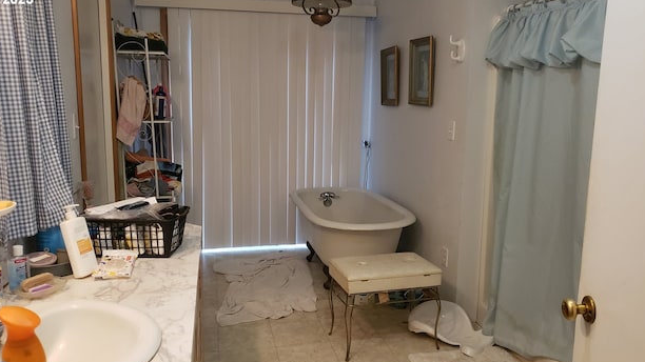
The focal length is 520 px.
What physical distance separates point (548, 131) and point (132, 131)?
8.68ft

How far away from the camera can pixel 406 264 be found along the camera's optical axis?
299 cm

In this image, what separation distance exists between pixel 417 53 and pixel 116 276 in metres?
2.73

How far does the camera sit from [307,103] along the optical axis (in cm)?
471

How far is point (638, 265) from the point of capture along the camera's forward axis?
1.12 m

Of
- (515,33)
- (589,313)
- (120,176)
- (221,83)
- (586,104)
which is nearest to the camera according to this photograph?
(589,313)

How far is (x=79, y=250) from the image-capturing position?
1.73m

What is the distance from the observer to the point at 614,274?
119 centimetres

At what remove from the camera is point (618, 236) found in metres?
1.18

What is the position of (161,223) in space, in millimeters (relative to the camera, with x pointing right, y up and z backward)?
(-592, -157, -1920)

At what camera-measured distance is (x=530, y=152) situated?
2.67 metres

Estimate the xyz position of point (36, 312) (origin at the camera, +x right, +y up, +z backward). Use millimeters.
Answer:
(-765, -351, -1393)

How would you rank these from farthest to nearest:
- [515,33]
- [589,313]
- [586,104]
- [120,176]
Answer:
[120,176] > [515,33] > [586,104] > [589,313]

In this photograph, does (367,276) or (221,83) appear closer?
(367,276)

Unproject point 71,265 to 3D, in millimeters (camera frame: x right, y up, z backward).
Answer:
(-837, -283, -1736)

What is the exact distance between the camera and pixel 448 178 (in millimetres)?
3318

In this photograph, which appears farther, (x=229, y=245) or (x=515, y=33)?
(x=229, y=245)

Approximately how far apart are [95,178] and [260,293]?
147cm

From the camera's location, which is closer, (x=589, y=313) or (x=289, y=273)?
(x=589, y=313)

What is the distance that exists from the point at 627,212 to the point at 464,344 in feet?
6.58

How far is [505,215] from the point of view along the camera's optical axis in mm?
2883

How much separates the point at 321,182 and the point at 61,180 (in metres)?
3.17

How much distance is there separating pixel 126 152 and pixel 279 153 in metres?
1.37
